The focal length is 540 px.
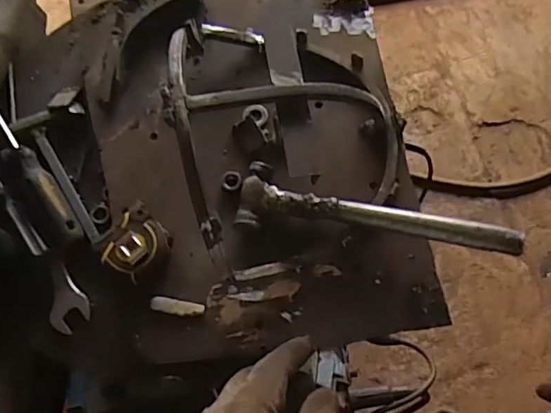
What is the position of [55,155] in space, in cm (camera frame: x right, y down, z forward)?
(-21.6, -5.0, 52.9)

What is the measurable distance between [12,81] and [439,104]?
1.107 meters

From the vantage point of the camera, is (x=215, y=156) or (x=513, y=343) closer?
(x=215, y=156)

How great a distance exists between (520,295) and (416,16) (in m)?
0.782

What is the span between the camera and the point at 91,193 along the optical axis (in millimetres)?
530

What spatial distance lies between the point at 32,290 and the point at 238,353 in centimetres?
19.8

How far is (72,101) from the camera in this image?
21.63 inches

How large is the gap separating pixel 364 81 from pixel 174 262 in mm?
247

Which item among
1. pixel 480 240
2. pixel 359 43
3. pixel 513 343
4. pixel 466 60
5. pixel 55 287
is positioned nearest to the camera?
pixel 480 240

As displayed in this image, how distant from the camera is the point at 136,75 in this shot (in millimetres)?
537

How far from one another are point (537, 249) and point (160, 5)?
1116 mm

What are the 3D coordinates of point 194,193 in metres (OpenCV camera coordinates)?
(-0.060, -0.009, 0.398)

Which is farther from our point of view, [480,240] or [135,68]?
[135,68]

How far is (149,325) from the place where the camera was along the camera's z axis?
465mm

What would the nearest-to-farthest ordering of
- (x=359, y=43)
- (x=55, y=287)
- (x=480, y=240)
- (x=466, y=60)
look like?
1. (x=480, y=240)
2. (x=55, y=287)
3. (x=359, y=43)
4. (x=466, y=60)

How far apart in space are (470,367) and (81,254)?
1.016 metres

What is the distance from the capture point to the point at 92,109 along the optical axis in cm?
53.8

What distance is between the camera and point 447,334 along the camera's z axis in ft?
4.157

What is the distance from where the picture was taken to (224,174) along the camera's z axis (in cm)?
50.1

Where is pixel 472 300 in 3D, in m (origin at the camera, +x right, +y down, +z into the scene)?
(0.469, 0.224, 1.283)

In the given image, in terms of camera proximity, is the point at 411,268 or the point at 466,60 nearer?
the point at 411,268

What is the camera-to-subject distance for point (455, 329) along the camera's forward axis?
1264 millimetres

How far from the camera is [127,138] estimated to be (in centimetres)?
52.3
